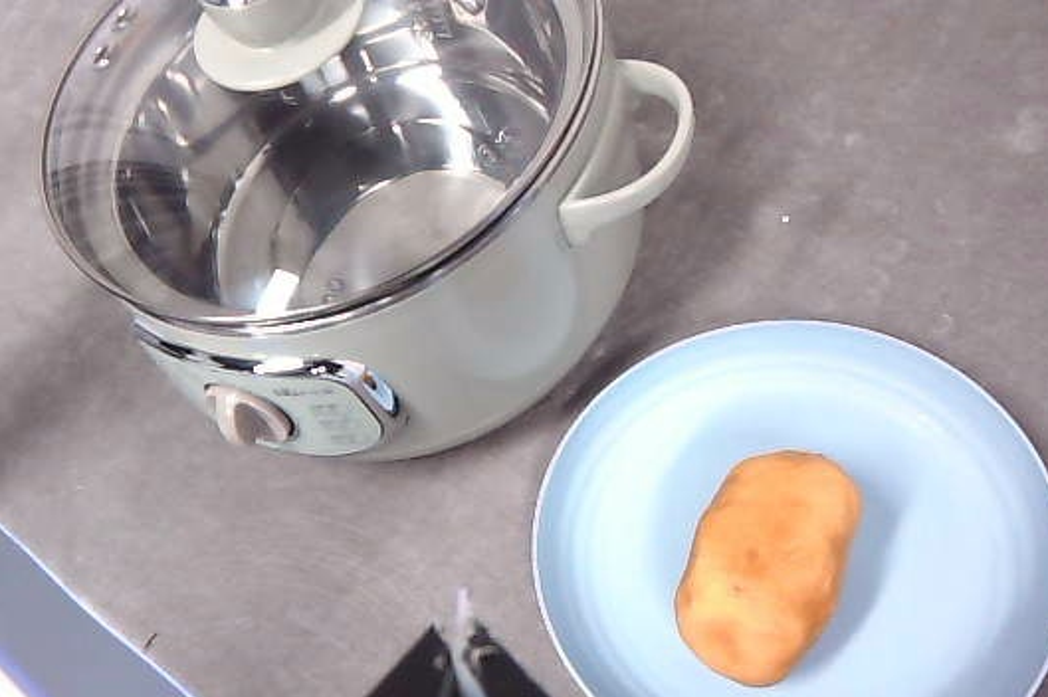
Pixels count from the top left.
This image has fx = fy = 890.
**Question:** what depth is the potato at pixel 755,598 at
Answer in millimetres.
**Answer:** That's 321 mm.

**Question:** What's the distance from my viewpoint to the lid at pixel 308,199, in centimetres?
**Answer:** 47.5 cm, roughly.

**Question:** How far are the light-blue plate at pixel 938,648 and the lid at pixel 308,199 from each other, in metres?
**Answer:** approx 0.363 m

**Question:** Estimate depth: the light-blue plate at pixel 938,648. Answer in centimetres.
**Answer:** The depth is 34.5 cm.

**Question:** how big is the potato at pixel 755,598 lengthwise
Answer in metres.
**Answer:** I'd put the potato at pixel 755,598 at 0.090 m.

